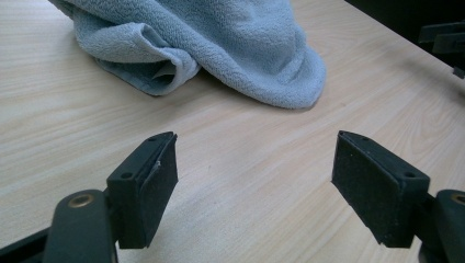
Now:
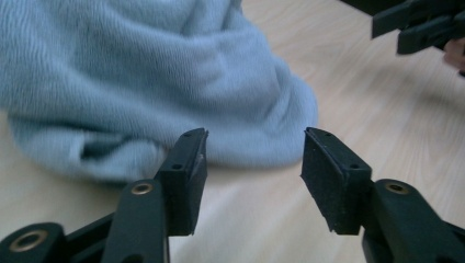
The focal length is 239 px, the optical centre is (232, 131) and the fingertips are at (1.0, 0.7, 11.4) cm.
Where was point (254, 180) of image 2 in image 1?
[264, 112]
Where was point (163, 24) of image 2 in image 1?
out of view
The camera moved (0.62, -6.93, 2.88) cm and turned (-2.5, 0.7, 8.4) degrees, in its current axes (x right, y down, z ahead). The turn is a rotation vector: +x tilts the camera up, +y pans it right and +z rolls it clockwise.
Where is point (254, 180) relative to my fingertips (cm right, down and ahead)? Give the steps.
Same point in image 1: (264, 112)
Lens distortion: small
With the camera's turn undone = (264, 112) rotated by (2.5, -0.7, -8.4) degrees = (257, 97)
Parallax in y = 97 − 180 = -83 px
Pixels from centre = 97 − 131 = -34 px
Depth = (focal length × move down − pixels from centre × move ahead) / parallax = (239 × (-6.93) − (-34) × 2.88) / (-83) = (-1656.27 − (-97.92)) / (-83) = -1558.35 / (-83) = 18.8 cm
Right of the camera = (x − centre x) × depth / focal length = (254 − 232) × 18.8 / 239 = 1.7 cm
Down from the camera = (y − centre y) × depth / focal length = (180 − 131) × 18.8 / 239 = 3.9 cm
From the fingertips = (right, down, depth) − fingertips = (1.7, 3.9, 18.8) − (1.0, 0.7, 11.4) = (0.7, 3.2, 7.4) cm
If I closed now, would that point be between the fingertips? no
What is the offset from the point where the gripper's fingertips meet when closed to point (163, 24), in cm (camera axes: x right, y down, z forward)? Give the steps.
Same point in image 1: out of view, so can't triangulate
Depth by eye ≈ 14.8 cm
Right of the camera = (x − centre x) × depth / focal length = (163 − 232) × 14.8 / 239 = -4.3 cm
Down from the camera = (y − centre y) × depth / focal length = (24 − 131) × 14.8 / 239 = -6.6 cm
From the fingertips = (right, down, depth) − fingertips = (-4.3, -6.6, 14.8) − (1.0, 0.7, 11.4) = (-5.3, -7.3, 3.4) cm
If I closed now, would that point be between the fingertips? no
